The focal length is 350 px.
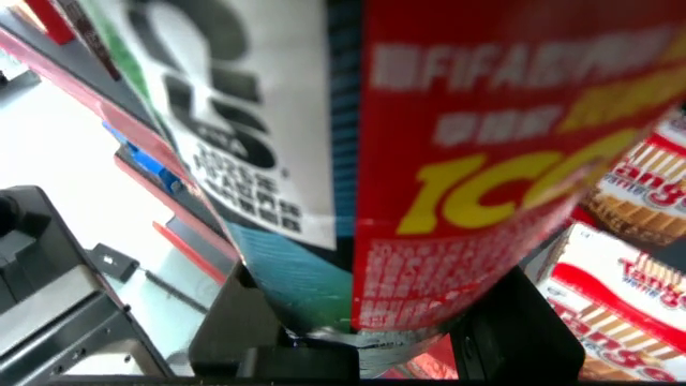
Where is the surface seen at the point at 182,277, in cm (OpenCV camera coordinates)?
(-78.9, 41.3, 173.2)

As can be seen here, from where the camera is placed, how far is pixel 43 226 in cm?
56.6

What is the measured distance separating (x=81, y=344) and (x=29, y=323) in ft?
0.237

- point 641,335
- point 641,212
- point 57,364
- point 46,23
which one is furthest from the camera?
point 46,23

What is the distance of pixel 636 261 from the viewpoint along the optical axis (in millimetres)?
222

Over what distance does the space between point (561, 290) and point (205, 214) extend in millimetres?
813

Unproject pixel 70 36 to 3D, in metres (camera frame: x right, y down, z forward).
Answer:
(-0.493, -0.284, 0.630)

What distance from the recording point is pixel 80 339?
1.612 feet

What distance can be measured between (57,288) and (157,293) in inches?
52.96

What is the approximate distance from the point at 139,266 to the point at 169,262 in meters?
0.170

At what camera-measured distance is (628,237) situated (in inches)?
13.08

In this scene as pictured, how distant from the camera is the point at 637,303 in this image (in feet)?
0.682

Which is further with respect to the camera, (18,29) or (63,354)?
(18,29)

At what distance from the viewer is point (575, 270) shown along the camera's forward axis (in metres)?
0.220

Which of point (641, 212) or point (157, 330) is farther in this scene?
point (157, 330)

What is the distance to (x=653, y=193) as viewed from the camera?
29.9 cm

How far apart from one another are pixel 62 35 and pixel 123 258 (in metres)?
1.477

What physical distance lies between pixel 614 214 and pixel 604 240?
13.0cm

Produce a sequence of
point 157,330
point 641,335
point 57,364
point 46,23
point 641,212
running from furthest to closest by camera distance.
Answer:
point 157,330 → point 46,23 → point 57,364 → point 641,212 → point 641,335

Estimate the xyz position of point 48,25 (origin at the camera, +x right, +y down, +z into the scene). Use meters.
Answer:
(-0.502, -0.289, 0.596)

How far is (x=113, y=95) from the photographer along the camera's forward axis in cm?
55.3

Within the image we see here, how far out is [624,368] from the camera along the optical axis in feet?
0.776

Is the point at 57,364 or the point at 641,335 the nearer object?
the point at 641,335
